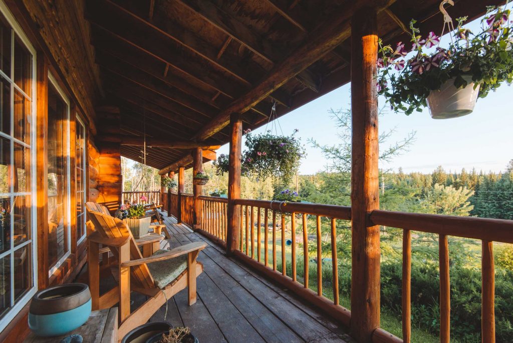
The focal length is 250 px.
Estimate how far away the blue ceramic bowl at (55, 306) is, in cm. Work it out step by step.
Opposite edges: (28, 310), (91, 310)
Real size ≈ 21.1 cm
Apparent size = 91 − 28 = 63 px
Depth = focal length × real size / apparent size = 250 × 21.1 / 63 = 83.7 cm
